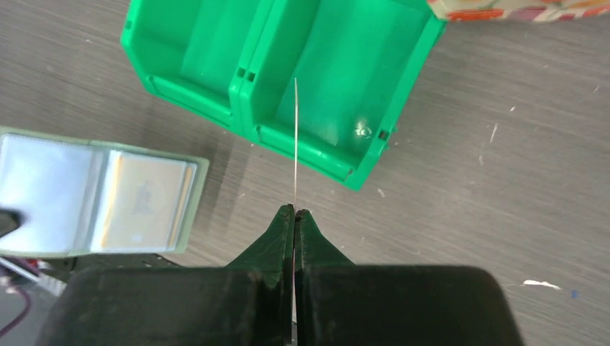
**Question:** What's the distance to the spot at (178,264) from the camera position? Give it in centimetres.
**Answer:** 37.9

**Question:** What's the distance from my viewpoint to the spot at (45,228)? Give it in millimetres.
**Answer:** 232

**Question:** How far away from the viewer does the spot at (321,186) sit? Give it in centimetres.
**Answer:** 32.4

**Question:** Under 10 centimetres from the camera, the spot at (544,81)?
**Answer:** no

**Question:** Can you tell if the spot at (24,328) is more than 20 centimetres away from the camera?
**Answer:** yes

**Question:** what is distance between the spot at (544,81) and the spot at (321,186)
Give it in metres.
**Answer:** 0.218

